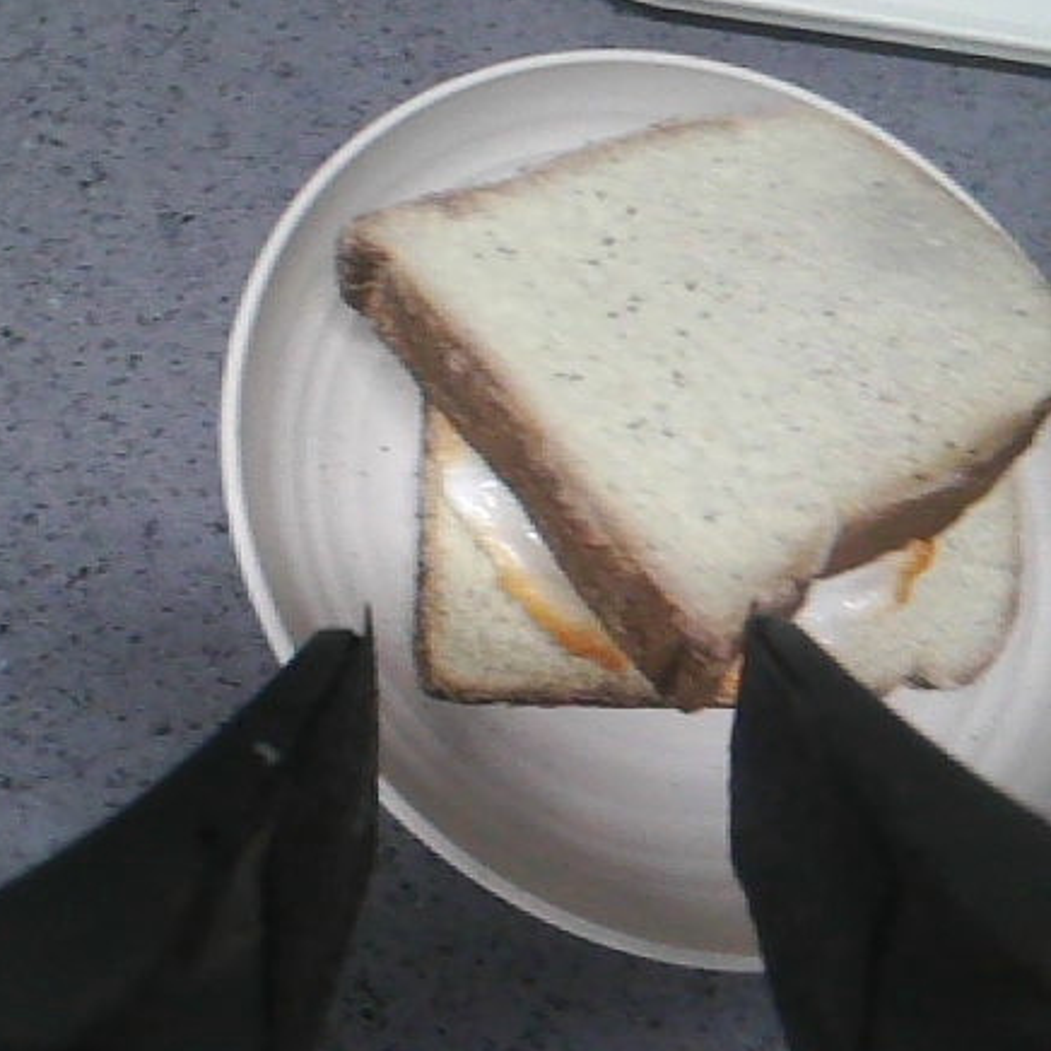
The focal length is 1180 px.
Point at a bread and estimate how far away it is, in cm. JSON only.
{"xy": [734, 345], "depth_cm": 23.3}
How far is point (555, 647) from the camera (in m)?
0.231
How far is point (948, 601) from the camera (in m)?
0.258
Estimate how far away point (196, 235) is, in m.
0.268
